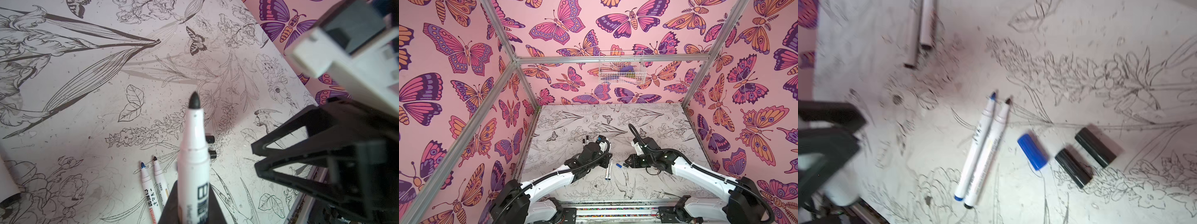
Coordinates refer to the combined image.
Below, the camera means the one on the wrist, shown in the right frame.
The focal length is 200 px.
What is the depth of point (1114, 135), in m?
0.166
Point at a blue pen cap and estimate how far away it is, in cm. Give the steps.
Pixel: (1033, 152)
Edge pixels: (1022, 135), (1042, 167)
Size in the image = sqrt((1042 - 1022)**2 + (167 - 135)**2) = 38 px
Physical size ~ 3.4 cm
Depth = focal length * physical size / size in the image = 200 * 3.4 / 38 = 17.9 cm
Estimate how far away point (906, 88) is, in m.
0.297
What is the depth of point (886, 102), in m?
0.322
